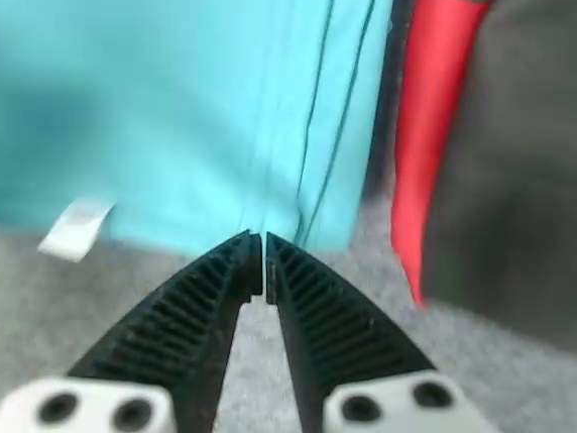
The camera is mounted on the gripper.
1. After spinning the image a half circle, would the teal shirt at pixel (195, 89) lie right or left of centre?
right
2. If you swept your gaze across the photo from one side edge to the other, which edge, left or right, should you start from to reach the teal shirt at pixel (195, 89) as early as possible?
left
